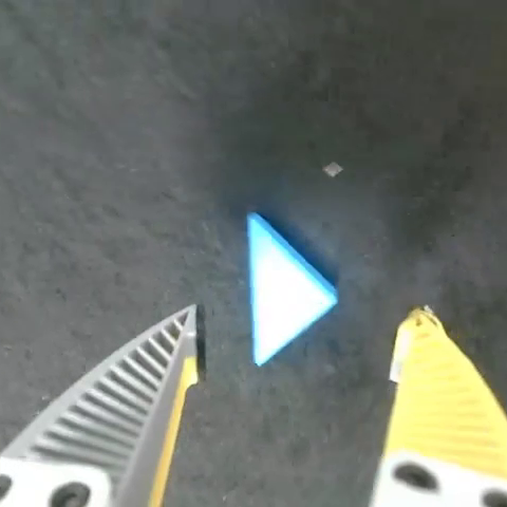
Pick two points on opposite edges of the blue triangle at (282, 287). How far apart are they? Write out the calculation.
True size ≈ 2.6 cm
Opposite edges: (250, 289), (334, 284)
Apparent size = √((334 - 250)² + (289 - 284)²) = 84 px
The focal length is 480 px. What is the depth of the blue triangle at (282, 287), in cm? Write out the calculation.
Distance = focal length · true size / apparent size = 480 · 2.6 / 84 = 14.9 cm
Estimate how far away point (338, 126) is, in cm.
13.3
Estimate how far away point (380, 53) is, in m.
0.125
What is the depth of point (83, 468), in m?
0.074
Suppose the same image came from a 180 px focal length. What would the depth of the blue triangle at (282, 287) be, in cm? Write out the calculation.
Distance = focal length · true size / apparent size = 180 · 2.6 / 84 = 5.6 cm
